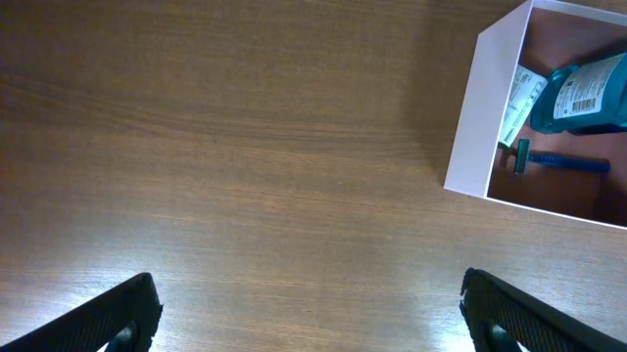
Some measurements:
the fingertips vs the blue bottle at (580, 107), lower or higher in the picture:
lower
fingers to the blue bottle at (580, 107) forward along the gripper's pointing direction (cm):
24
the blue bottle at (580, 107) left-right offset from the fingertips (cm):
26 right
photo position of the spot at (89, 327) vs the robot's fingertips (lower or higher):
lower
